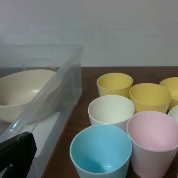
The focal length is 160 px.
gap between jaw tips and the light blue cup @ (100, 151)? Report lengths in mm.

169 millimetres.

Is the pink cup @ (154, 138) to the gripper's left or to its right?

Right for the pink cup @ (154, 138).

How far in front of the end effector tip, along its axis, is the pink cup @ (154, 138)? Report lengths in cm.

13 centimetres.

